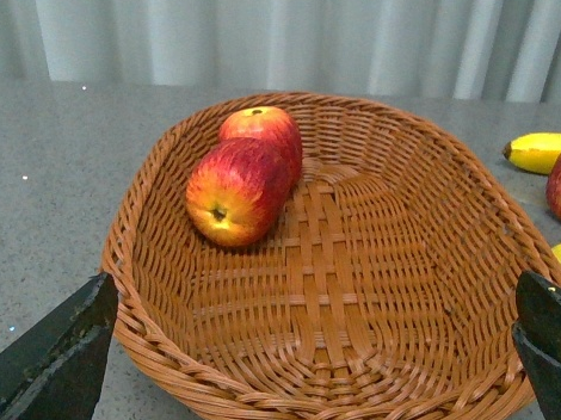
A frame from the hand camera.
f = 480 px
Input: which way to nudge the arm for the apple basket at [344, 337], left or right
Answer in a sentence.
Output: I'd say right.
Input: How far does the hand have to reach forward to get level with the apple basket? Tell me briefly.
Output: Approximately 10.9 cm.
Input: Based on the wrist camera, what up or down move of the end effector aligns it with the apple basket? Tell me briefly.
Output: Looks like 13.9 cm down.
